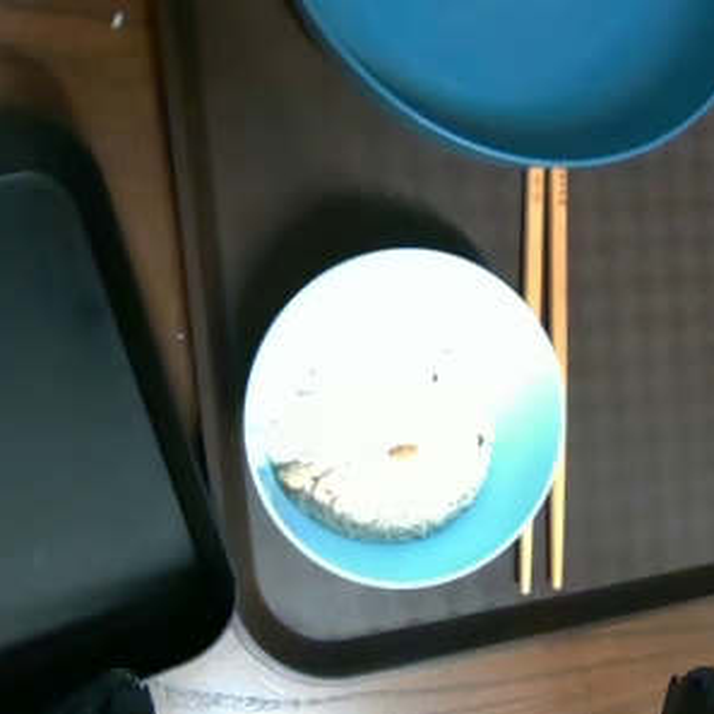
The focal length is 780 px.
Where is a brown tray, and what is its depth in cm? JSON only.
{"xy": [316, 181], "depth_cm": 30.9}
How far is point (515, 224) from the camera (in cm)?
33.8
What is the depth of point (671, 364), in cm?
36.9
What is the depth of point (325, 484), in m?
0.303
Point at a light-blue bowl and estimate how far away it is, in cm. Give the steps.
Location: (402, 301)
Endpoints: (403, 251), (403, 587)
Size in pixels = 587 - 251 = 336 px
Real size ~ 12.2 cm
Depth = focal length * real size / size in pixels = 780 * 12.2 / 336 = 28.3 cm
